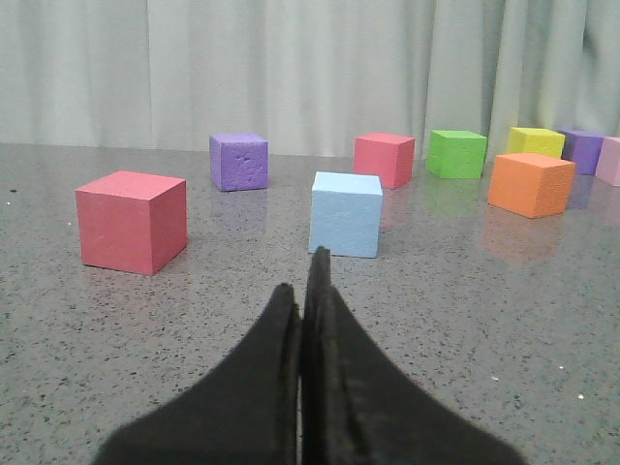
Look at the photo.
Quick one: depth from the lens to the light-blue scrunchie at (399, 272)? I don't see a light-blue scrunchie.
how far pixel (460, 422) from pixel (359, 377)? Approximately 17 mm.
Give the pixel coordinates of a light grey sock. I don't see the light grey sock anywhere in the frame.
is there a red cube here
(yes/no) yes
